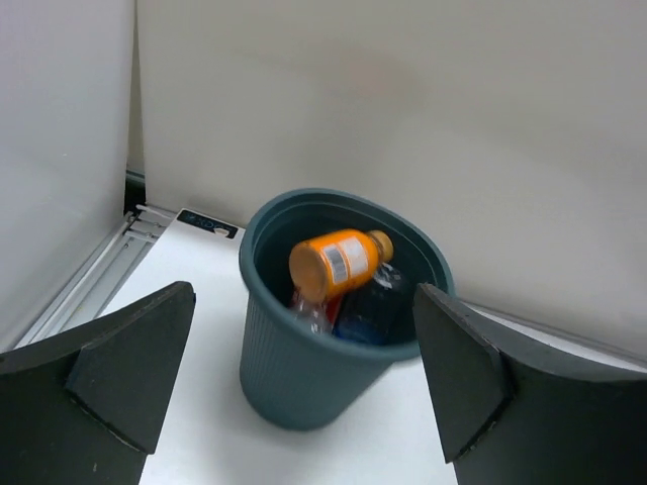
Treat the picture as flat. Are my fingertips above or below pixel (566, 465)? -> Above
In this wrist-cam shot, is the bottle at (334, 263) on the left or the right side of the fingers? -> Right
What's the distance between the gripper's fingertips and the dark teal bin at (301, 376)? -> 26.9 centimeters
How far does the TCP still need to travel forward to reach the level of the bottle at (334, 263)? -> 15.7 centimeters
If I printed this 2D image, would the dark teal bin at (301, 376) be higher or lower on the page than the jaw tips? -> Lower
